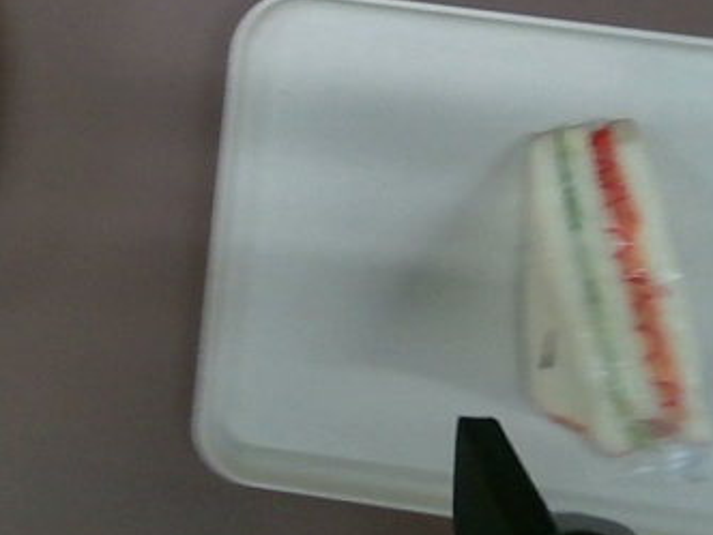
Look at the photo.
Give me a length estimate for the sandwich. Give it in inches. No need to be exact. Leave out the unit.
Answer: 6
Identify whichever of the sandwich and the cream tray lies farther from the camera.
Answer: cream tray
